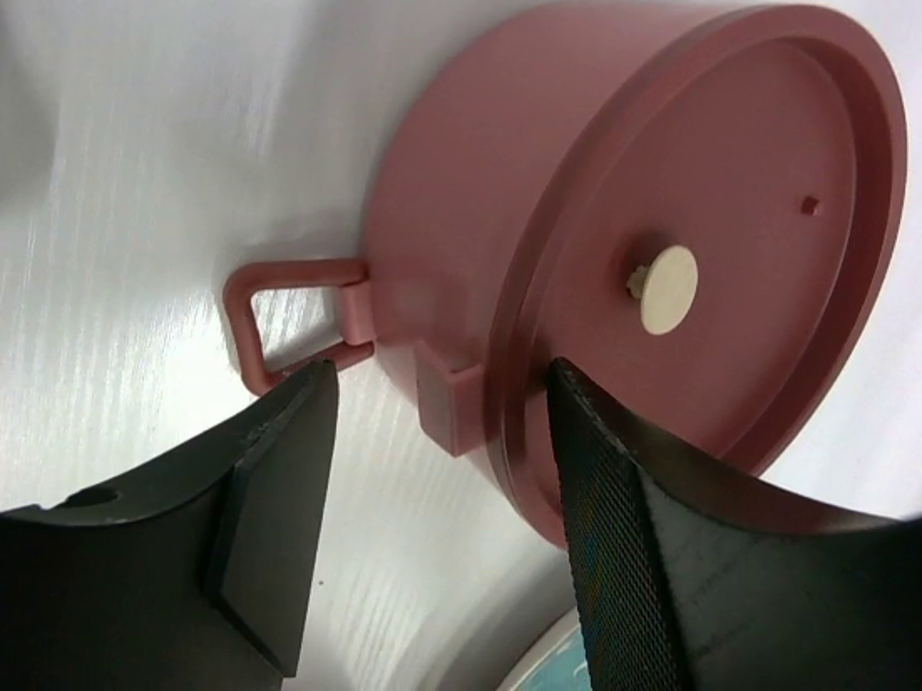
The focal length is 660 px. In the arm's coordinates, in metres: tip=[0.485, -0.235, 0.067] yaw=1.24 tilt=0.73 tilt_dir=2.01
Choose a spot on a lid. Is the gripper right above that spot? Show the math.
Lid: pixel (703, 251)
Where the gripper would land: (436, 374)
Gap right in the image ≈ 0.070 m
Gap up in the image ≈ 0.021 m
Image right, in the arm's axes = (cos(yaw), sin(yaw)) = (cos(1.24), sin(1.24)) = (0.325, 0.946)
Image up, in the arm's axes = (-sin(yaw), cos(yaw)) = (-0.946, 0.325)
Move = gap right * image right + gap up * image up = 0.070 * (0.325, 0.946) + 0.021 * (-0.946, 0.325) = (0.003, 0.073) m
Goal = tip + move = (0.485, -0.235) + (0.003, 0.073) = (0.488, -0.162) m
Distance to move = sqrt(0.003^2 + 0.073^2) = 0.073 m
Lined up (within 0.02 m)? 0.073 >= 0.02, so no
